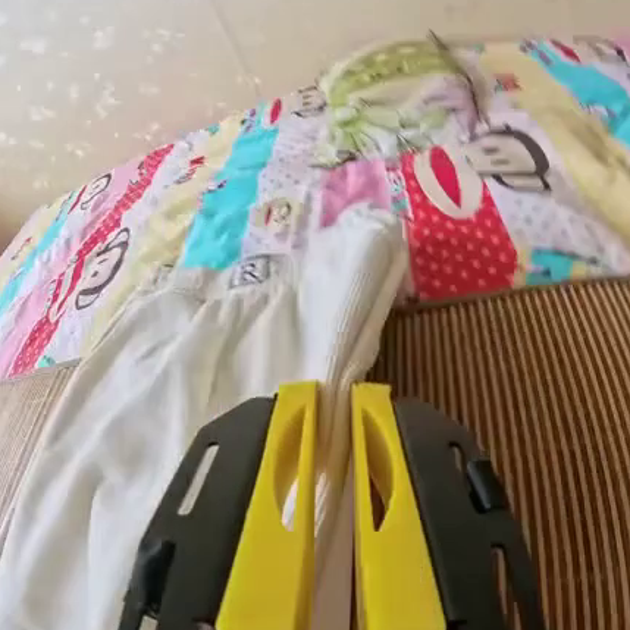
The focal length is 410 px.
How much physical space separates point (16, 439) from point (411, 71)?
849 millimetres

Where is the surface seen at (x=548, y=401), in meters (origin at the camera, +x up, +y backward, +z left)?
(-0.057, -0.265, -0.171)

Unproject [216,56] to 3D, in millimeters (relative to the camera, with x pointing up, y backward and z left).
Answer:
(665, -938, 246)

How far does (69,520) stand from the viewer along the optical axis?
31.9cm

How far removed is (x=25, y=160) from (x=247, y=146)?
94.3 cm

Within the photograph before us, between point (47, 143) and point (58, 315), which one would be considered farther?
point (47, 143)

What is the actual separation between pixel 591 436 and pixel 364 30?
3.185 ft

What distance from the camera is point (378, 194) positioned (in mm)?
522

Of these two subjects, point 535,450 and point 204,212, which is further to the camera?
point 204,212

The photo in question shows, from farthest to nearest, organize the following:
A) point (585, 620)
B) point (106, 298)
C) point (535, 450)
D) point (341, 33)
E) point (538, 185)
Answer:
point (341, 33) → point (106, 298) → point (538, 185) → point (535, 450) → point (585, 620)

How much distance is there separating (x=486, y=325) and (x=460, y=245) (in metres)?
0.109

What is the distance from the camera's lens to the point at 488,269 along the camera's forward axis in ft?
1.217

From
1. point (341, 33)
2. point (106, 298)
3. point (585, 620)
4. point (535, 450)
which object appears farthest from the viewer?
point (341, 33)

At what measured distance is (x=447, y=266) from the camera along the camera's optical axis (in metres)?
0.393

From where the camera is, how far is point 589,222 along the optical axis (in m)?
0.363

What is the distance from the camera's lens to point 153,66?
3.188ft

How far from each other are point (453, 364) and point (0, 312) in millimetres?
990

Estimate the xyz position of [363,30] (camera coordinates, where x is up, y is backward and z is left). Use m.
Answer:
(0.672, -0.852, -0.107)

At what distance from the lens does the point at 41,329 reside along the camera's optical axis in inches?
25.51

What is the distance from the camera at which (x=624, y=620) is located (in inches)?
5.93

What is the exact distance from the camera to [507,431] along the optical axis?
262 mm

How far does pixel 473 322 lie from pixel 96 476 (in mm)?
377
